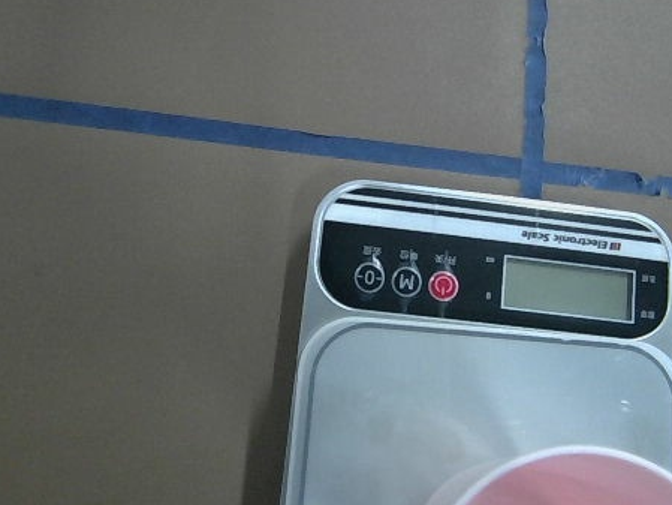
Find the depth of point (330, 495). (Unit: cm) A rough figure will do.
It's about 26 cm away.
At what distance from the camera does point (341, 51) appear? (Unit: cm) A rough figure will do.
The camera is 30 cm from point (341, 51).
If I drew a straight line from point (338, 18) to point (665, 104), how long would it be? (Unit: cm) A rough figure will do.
approx 15 cm
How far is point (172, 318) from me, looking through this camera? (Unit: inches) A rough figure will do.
Estimated at 11 in.
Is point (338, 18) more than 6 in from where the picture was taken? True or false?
True.
